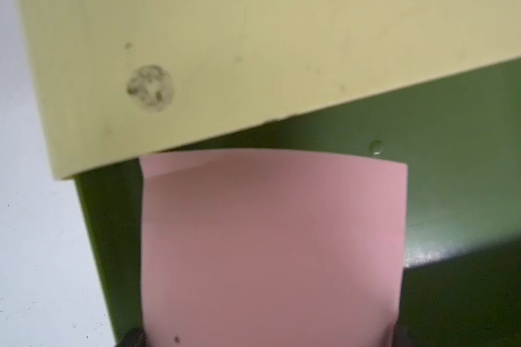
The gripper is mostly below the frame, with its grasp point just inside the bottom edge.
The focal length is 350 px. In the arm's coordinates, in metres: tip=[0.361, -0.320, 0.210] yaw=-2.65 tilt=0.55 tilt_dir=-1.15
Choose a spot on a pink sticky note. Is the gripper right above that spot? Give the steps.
Pink sticky note: at (276, 231)
Going straight down, the gripper lands at: (280, 345)
Offset right in the picture ≈ -0.001 m
Offset up in the picture ≈ 0.031 m
Picture right, in the arm's axes = (cos(yaw), sin(yaw)) = (cos(-2.65), sin(-2.65)) = (-0.882, -0.472)
Picture up, in the arm's axes = (-sin(yaw), cos(yaw)) = (0.472, -0.882)
Move = offset right × picture right + offset up × picture up = -0.001 × (-0.882, -0.472) + 0.031 × (0.472, -0.882) = (0.016, -0.027) m
Target = tip + move = (0.361, -0.320) + (0.016, -0.027) = (0.377, -0.347) m
Distance to move = √(0.016² + (-0.027)²) = 0.031 m
Lined up (within 0.02 m)? 0.031 ≥ 0.02, so no
